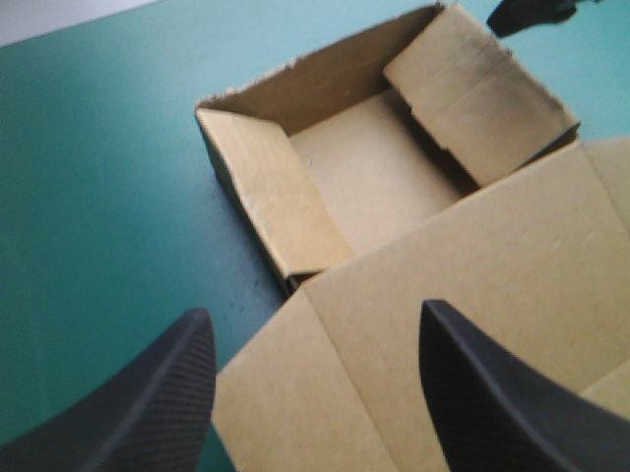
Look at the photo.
### How far do the fingertips need to slide left or right to match up with the tray located at x=379, y=166? (Unit: millimetres) Answer in JSON. Count right as positive.
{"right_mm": 74}

### Where along the depth axis is the tray located at x=379, y=166, counting from the camera? (Unit: millimetres) Answer in JSON.
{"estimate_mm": 512}

